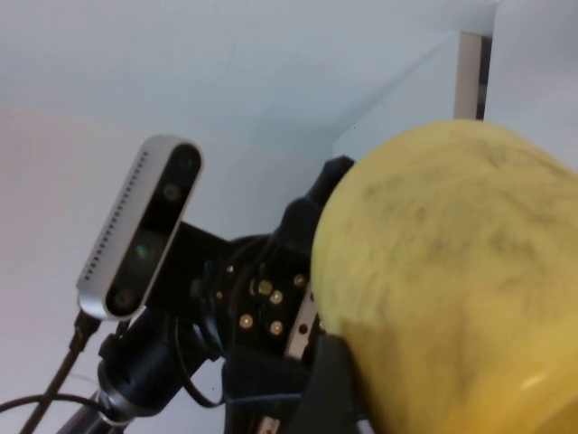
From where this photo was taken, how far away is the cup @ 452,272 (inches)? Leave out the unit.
3.7
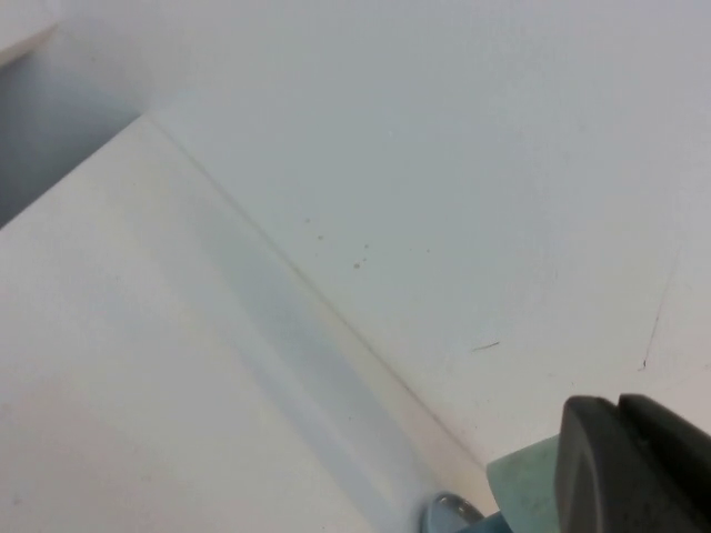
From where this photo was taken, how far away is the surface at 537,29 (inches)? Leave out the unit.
19.8
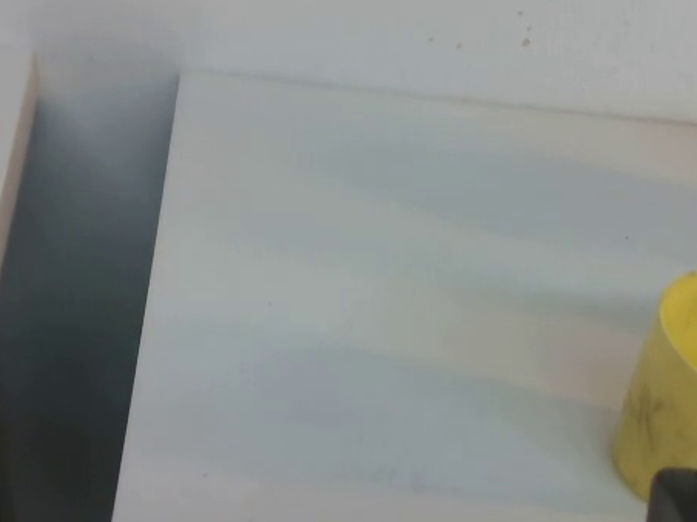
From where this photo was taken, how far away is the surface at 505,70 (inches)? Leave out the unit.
23.5
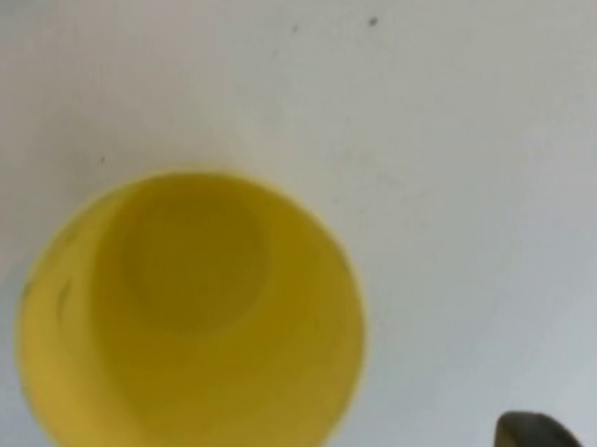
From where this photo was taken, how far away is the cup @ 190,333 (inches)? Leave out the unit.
11.5
